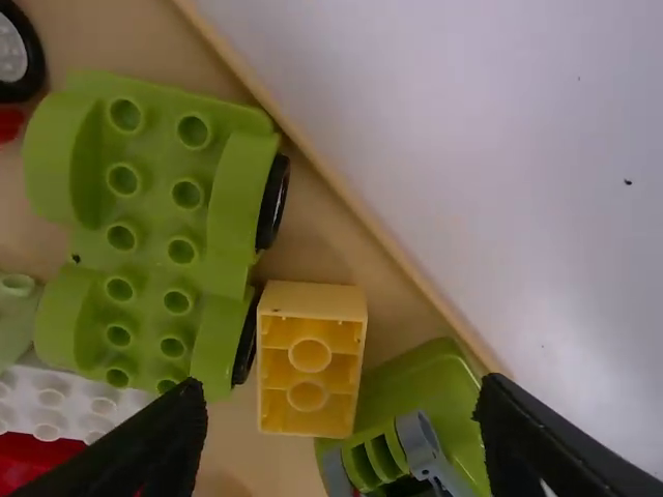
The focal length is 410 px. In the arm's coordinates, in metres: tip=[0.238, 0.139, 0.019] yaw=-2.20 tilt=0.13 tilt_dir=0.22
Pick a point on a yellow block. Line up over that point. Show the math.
Yellow block: at (310, 356)
Going straight down, the gripper lands at: (350, 334)
Offset right in the image ≈ -0.012 m
Offset up in the image ≈ -0.009 m
Image right, in the arm's axes = (cos(yaw), sin(yaw)) = (cos(-2.20), sin(-2.20)) = (-0.589, -0.808)
Image up, in the arm's axes = (-sin(yaw), cos(yaw)) = (0.808, -0.589)
Move = offset right × image right + offset up × image up = -0.012 × (-0.589, -0.808) + (-0.009) × (0.808, -0.589) = (0.000, 0.015) m
Goal = tip + move = (0.238, 0.139) + (0.000, 0.015) = (0.238, 0.154) m
Length of the move = √(0.000² + 0.015²) = 0.015 m
Lined up before moving (within 0.02 m)? 0.015 < 0.02, so yes
